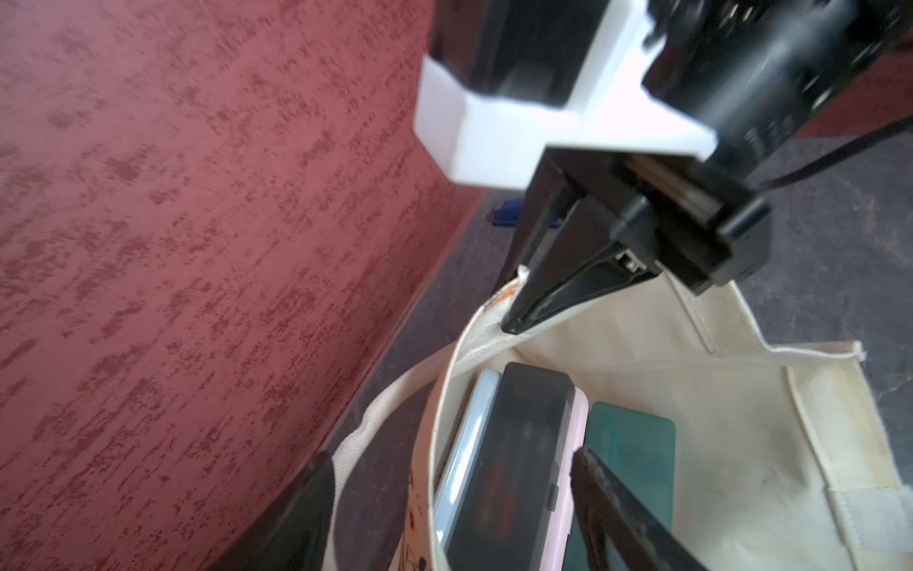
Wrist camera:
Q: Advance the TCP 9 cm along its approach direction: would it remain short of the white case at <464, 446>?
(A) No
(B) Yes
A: B
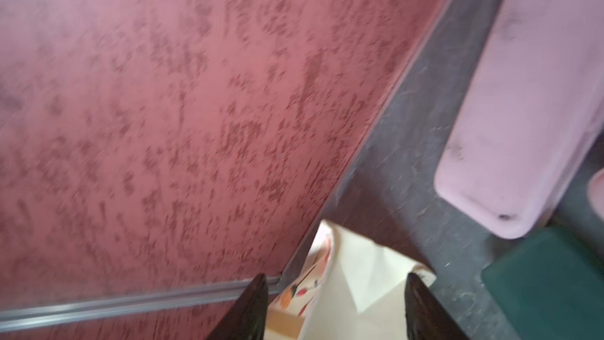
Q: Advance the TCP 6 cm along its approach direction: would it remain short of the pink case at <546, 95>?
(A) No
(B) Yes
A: B
